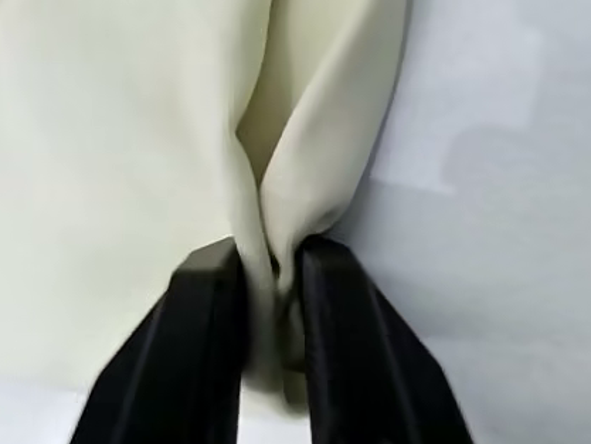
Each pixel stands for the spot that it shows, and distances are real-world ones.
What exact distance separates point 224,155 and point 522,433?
0.080 metres

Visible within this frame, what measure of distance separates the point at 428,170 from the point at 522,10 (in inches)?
1.24

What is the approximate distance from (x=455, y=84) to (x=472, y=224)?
1.06 inches

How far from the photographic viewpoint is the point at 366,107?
8.4cm

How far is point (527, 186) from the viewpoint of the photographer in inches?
3.03

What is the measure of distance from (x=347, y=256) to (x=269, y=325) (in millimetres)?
22

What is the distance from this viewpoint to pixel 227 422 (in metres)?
0.069

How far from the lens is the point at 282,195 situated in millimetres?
84

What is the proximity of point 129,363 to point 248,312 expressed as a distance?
0.024 meters

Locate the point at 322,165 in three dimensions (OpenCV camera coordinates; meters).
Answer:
(0.005, -0.011, 0.083)

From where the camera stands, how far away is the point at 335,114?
0.274 feet

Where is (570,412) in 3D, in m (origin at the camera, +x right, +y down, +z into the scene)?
(0.049, 0.034, 0.074)

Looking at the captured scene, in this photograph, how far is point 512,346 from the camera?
79 mm

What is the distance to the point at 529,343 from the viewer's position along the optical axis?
0.253 feet

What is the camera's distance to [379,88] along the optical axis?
85 millimetres

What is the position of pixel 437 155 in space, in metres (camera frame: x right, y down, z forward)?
(0.028, -0.013, 0.084)

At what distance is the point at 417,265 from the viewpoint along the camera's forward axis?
8.7 cm

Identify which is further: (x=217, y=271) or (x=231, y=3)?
(x=231, y=3)

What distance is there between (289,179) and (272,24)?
34mm
